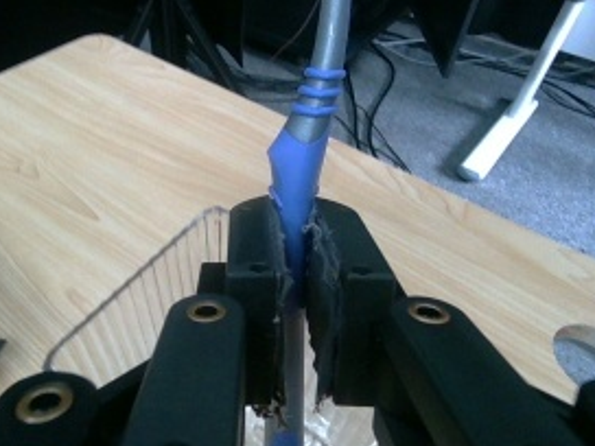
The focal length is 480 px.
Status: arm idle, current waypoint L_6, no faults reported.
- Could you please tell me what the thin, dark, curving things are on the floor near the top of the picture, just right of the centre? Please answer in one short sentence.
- They are black cables.
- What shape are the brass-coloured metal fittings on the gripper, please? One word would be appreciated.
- Round
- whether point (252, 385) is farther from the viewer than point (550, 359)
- no
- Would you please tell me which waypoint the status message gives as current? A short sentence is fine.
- The current waypoint is L_6.
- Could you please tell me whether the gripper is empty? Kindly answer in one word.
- No
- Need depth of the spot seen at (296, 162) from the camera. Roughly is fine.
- ~10cm
